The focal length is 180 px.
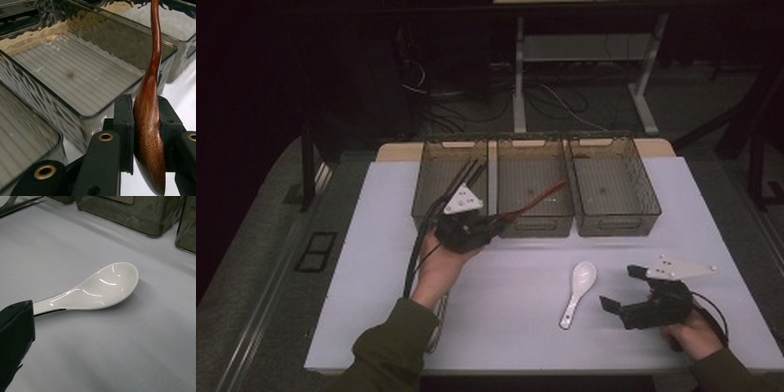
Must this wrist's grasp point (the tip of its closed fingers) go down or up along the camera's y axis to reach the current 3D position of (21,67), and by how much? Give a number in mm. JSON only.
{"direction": "up", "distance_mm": 37}

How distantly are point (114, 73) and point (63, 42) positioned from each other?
0.437 ft

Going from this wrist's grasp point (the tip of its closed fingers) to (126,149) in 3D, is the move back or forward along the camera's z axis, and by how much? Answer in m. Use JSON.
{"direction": "back", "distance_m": 0.034}

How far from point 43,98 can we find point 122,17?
17.3 centimetres

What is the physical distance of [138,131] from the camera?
79 millimetres

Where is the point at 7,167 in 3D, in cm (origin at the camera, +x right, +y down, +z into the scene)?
(-9.0, 7.1, 19.3)

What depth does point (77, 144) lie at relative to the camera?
0.638 feet

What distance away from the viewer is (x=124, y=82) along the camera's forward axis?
275 millimetres

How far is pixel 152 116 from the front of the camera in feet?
0.258

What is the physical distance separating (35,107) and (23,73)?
5.6cm

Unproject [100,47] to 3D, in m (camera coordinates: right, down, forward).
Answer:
(0.006, -0.092, 0.328)

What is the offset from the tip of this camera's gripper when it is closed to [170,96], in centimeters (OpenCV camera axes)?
(8.3, -0.9, 14.4)

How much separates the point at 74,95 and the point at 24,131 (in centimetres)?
7.8

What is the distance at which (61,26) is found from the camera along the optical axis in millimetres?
373

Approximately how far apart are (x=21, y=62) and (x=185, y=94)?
274mm

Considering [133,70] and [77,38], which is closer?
[133,70]

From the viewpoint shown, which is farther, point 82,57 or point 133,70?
point 82,57

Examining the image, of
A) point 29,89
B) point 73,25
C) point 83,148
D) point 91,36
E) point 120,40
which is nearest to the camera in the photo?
point 83,148

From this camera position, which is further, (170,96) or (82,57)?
(82,57)

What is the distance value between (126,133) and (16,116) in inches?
7.23

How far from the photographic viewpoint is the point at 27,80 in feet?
0.634

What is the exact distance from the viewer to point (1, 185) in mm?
183

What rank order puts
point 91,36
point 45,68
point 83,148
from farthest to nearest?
point 91,36
point 45,68
point 83,148

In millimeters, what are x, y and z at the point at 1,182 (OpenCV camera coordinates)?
(-91, 81, 184)

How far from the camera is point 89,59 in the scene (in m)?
0.320

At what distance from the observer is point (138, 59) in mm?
277

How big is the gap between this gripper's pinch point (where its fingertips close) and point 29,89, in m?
0.140
